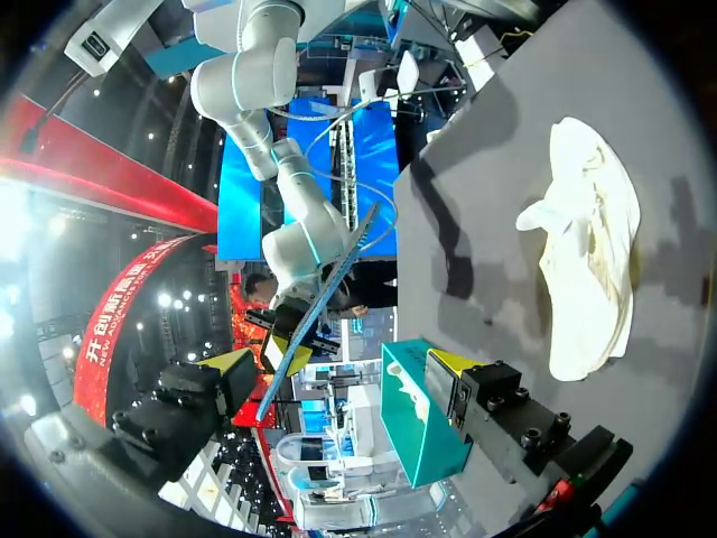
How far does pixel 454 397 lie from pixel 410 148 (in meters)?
2.683

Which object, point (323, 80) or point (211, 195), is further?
point (211, 195)

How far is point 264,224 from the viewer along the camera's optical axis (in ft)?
8.442

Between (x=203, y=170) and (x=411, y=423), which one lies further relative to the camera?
(x=203, y=170)

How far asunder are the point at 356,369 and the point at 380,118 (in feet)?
16.825

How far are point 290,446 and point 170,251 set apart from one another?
16.916ft

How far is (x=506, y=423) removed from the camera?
4.6 cm

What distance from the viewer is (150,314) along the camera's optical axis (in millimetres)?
3407

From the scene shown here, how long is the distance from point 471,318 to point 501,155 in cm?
34.9

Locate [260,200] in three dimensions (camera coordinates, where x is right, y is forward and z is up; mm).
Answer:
(-1005, 2418, 758)

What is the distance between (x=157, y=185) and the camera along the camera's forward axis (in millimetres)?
2627

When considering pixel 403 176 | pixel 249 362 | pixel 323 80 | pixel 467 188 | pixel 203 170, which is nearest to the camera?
pixel 249 362

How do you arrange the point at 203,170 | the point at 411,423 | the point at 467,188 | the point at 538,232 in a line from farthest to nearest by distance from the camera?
the point at 203,170 → the point at 411,423 → the point at 467,188 → the point at 538,232

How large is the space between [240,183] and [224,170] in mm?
287

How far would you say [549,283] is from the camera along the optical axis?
0.176 meters

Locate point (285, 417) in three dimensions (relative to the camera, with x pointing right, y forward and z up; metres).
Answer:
(-1.929, 5.747, -4.341)

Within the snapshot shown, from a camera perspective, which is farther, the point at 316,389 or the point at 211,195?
the point at 316,389

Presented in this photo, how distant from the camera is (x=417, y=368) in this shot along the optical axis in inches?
20.73

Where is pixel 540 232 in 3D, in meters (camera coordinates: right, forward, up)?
(0.287, 0.273, 0.055)

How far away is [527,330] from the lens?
301 mm

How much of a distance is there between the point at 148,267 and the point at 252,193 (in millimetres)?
2933

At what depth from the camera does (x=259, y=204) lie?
2414 mm

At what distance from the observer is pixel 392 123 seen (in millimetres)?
2261
